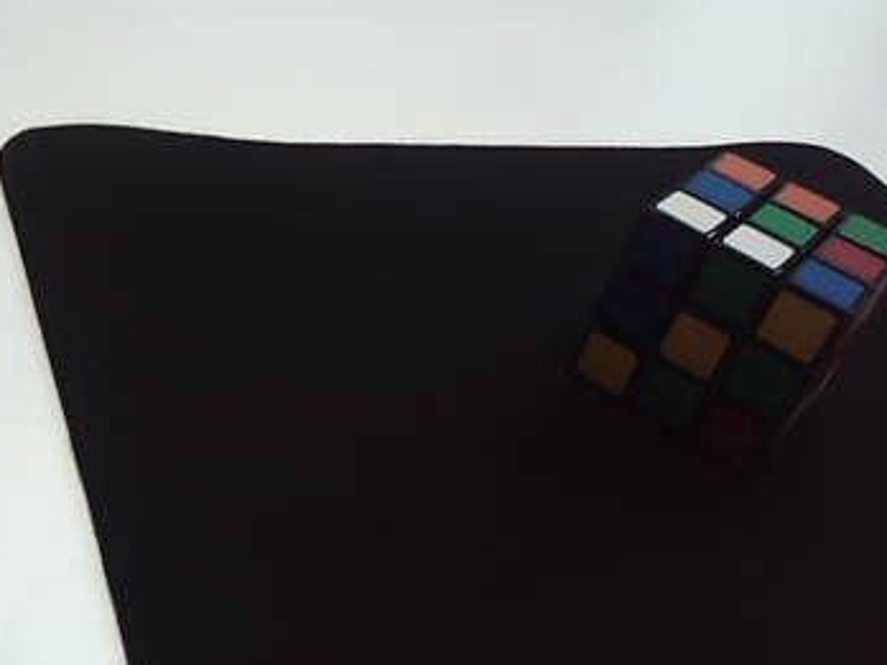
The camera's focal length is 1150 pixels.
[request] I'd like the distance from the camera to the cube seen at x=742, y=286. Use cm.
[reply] Somewhere near 30 cm.
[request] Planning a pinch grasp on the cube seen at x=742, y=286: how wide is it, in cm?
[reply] About 6 cm across.
